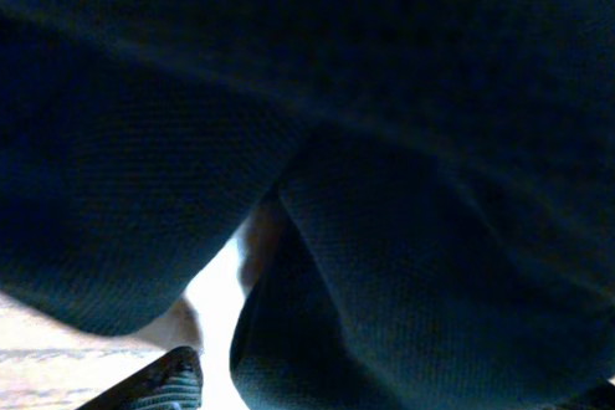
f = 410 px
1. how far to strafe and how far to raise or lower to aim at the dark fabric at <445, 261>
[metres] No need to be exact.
0.01 meters to the right, 0.04 meters up
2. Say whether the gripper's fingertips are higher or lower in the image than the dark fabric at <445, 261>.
lower
